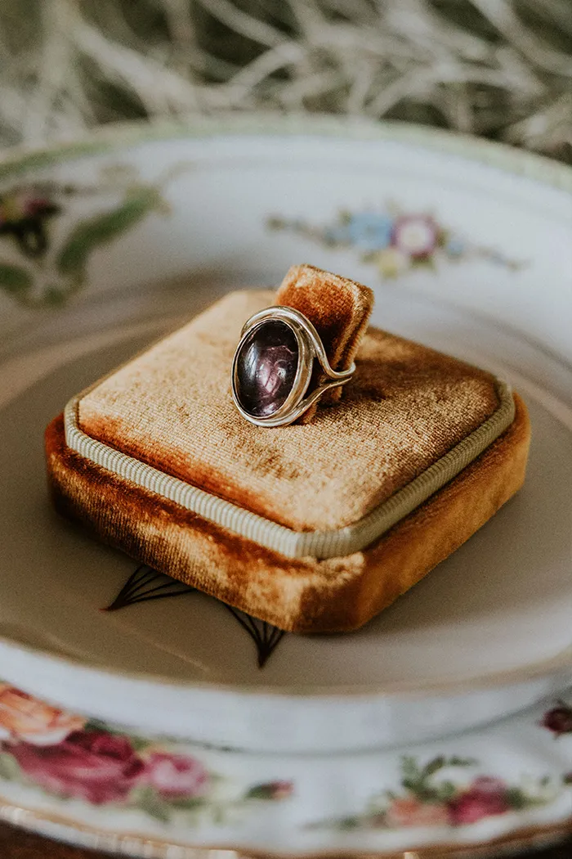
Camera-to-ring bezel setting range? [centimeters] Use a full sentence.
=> The ring bezel setting has a depth from the camera of 21.4 centimetres.
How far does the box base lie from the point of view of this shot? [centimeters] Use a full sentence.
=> Seen from the camera, the box base lies at a depth of 20.3 centimetres.
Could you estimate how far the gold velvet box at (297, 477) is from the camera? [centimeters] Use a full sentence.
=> The estimated depth of the gold velvet box at (297, 477) from the camera is 20.8 centimetres.
